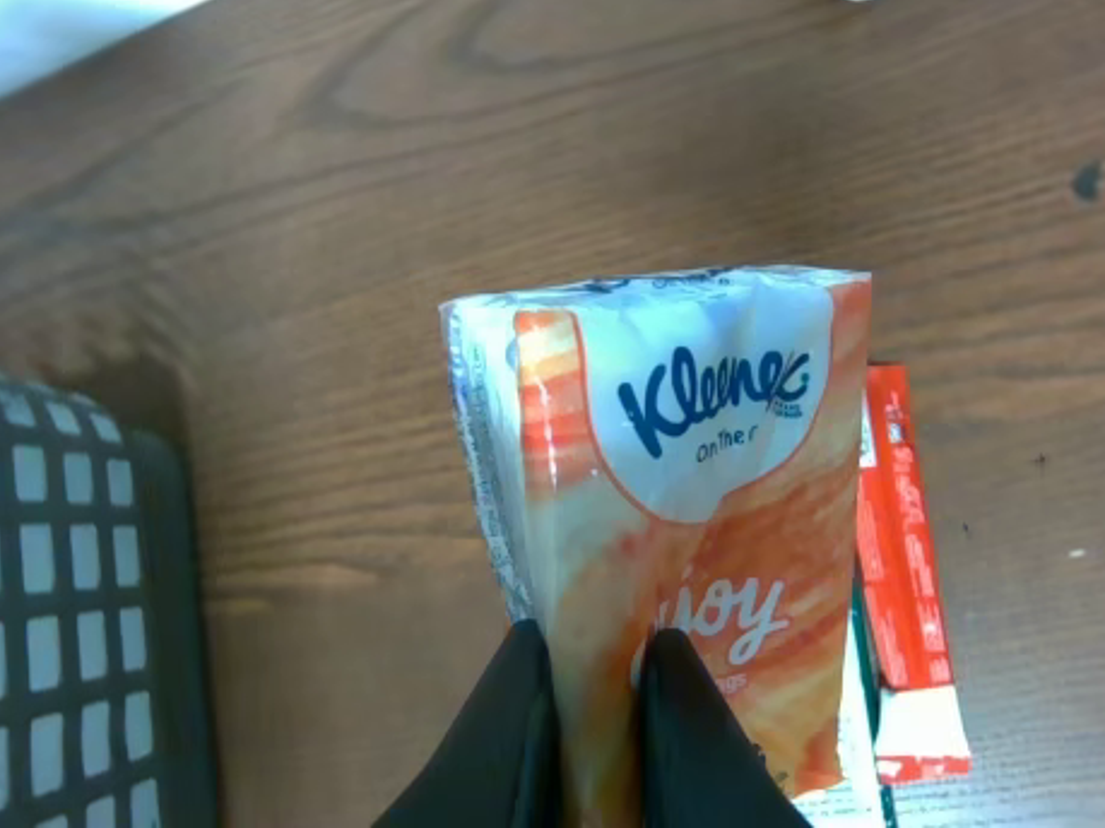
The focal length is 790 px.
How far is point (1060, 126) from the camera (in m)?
0.310
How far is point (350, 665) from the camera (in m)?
0.363
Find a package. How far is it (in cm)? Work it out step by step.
Location: (920, 744)
Edge pixels: (869, 382), (925, 778)
Size in pixels = √((925 - 869)² + (778 - 382)²) = 400 px
True size ≈ 14.8 cm
Distance from the camera = focal length · true size / size in pixels = 790 · 14.8 / 400 = 29.2 cm
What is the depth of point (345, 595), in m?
0.370
